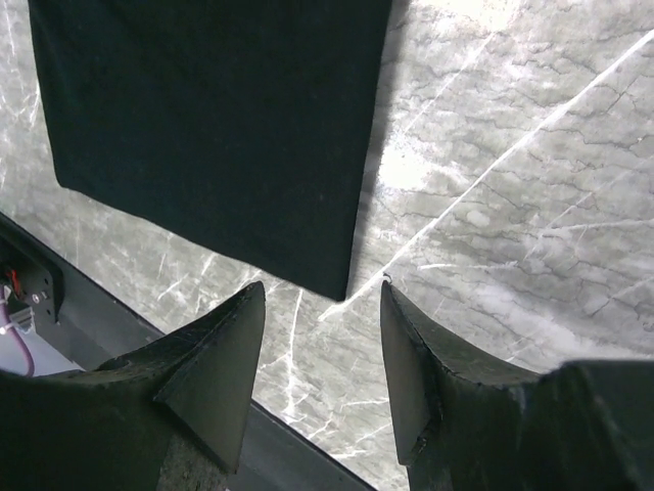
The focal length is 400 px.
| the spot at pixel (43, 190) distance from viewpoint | 36 cm |
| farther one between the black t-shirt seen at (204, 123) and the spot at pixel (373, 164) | the black t-shirt seen at (204, 123) |
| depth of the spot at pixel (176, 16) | 22 cm |
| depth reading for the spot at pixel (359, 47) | 18 cm |
